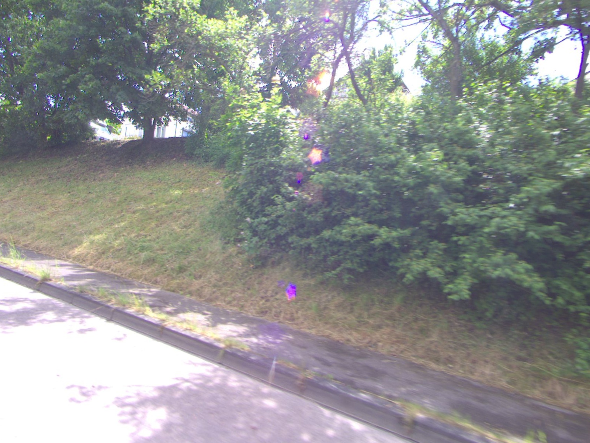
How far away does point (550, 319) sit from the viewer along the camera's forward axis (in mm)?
4606

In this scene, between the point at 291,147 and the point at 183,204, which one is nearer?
the point at 291,147

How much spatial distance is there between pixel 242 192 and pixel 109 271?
10.5 ft

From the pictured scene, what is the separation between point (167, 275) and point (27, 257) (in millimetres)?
3829

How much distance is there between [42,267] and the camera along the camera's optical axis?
7097 millimetres

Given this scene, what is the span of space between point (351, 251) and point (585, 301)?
9.69ft

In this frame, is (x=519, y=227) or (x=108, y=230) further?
(x=108, y=230)

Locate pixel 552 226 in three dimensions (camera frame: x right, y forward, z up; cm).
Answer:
(319, 456, -6)

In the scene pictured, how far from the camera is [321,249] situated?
6.08 meters

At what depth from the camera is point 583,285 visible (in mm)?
4266

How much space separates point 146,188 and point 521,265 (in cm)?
1174

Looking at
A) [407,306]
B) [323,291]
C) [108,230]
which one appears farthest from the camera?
[108,230]

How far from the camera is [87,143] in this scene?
23620 mm

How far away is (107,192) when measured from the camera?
12833mm

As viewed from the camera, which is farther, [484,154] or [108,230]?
[108,230]

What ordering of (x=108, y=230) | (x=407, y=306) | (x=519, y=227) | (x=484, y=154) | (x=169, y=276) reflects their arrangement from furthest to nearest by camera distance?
(x=108, y=230) → (x=169, y=276) → (x=407, y=306) → (x=484, y=154) → (x=519, y=227)

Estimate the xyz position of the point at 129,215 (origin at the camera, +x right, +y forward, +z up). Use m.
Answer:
(-4.52, 9.90, 0.16)

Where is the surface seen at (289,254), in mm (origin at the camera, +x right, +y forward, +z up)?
(-99, 6574, -578)

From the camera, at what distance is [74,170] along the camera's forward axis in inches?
678

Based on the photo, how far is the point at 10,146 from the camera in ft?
79.4

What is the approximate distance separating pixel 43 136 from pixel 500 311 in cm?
2767

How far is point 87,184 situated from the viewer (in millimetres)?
14322

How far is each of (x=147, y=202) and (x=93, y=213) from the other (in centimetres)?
165
